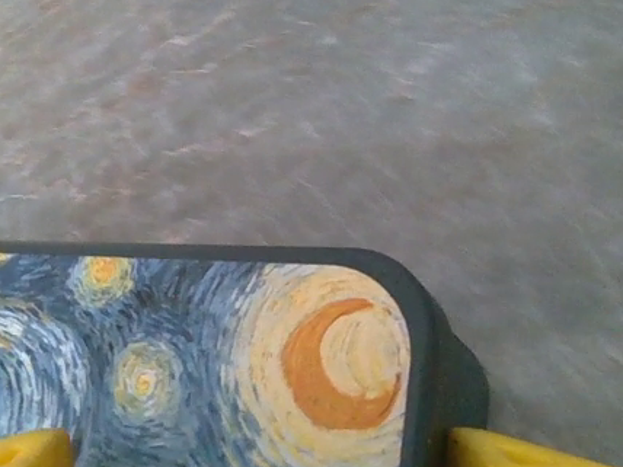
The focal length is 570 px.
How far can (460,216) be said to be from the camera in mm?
167

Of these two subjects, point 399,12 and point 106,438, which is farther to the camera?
point 399,12

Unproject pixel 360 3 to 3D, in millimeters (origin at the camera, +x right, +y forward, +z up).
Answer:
(17, 211, 84)

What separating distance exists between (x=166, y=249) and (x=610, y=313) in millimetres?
107

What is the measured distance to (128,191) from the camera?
226 millimetres

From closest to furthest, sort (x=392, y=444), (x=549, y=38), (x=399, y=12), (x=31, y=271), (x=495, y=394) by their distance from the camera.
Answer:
(x=392, y=444)
(x=31, y=271)
(x=495, y=394)
(x=549, y=38)
(x=399, y=12)

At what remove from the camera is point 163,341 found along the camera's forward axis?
0.339ft

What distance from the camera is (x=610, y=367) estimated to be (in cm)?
14.0

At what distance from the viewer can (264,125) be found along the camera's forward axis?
0.209m

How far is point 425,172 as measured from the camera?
0.579ft

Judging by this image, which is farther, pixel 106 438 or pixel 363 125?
pixel 363 125

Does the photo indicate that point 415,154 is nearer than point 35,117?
Yes

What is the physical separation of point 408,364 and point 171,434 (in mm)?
43

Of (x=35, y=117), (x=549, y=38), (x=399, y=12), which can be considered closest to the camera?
(x=549, y=38)

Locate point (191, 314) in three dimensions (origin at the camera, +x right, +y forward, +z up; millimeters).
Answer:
(-22, 103, -15)

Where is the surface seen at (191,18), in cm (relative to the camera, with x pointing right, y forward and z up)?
(-5.3, 24.8, 9.5)

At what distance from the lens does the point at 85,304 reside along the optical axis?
114 millimetres

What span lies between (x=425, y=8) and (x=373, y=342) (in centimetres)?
14.6

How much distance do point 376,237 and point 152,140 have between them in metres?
0.110

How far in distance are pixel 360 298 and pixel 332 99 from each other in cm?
12.3

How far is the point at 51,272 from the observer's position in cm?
12.0

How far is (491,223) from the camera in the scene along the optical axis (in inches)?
6.42

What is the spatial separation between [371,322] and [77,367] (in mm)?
61
